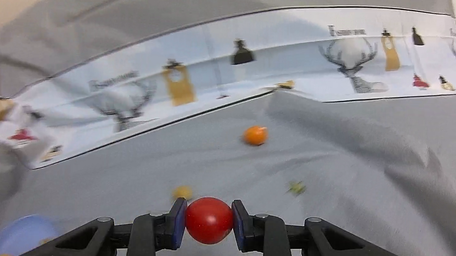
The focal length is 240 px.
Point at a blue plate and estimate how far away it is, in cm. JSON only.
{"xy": [22, 233], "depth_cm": 33.2}
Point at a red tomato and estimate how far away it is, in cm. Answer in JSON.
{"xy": [209, 220], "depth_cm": 12.2}
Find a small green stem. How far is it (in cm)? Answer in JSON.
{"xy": [296, 187], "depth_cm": 34.3}
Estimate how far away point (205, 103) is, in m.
0.571
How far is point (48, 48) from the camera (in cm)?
49.3
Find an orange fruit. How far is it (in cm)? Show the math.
Pixel: (255, 135)
Opposite edges: (242, 135), (267, 135)
Size in pixels = 267 − 242 = 25 px
Actual size ≈ 4.7 cm
Distance from the camera = focal length × actual size ÷ size in pixels = 240 × 4.7 ÷ 25 = 45.1 cm
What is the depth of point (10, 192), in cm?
41.4
